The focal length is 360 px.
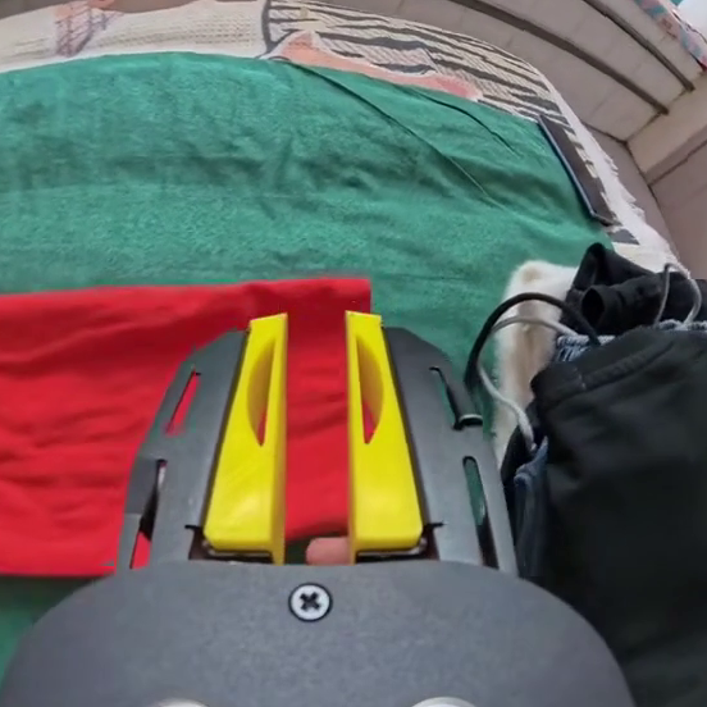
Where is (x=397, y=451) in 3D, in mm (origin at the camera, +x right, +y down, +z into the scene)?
(10, 21, 77)

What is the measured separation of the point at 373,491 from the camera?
0.229 feet

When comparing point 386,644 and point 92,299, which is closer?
point 386,644

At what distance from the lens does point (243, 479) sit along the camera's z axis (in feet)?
0.229

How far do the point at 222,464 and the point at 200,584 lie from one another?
1.16 inches

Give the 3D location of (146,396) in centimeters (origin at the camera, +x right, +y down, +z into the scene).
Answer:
(-13.3, 2.9, 21.0)

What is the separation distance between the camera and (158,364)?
0.216m

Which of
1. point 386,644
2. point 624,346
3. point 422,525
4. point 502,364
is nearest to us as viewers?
point 386,644

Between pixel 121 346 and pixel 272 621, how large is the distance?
0.220 meters

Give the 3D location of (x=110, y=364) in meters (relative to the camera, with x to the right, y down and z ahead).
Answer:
(-0.160, 0.009, 0.206)

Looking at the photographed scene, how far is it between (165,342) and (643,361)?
0.305 metres

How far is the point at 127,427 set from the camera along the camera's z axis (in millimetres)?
199

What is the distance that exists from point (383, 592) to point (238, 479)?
37 millimetres

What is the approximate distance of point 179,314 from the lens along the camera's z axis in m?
0.218

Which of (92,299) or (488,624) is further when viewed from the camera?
(92,299)

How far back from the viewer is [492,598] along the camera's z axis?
0.153 feet

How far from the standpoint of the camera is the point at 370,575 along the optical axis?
5.0 cm

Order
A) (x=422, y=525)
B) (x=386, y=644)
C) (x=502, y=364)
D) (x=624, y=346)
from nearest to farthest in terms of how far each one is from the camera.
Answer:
(x=386, y=644), (x=422, y=525), (x=624, y=346), (x=502, y=364)

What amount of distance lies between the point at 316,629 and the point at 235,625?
0.038 feet

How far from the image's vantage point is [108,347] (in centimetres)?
20.3

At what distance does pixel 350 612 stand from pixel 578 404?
0.208m

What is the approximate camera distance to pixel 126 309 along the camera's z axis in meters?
0.206

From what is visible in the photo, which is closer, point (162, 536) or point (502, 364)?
point (162, 536)
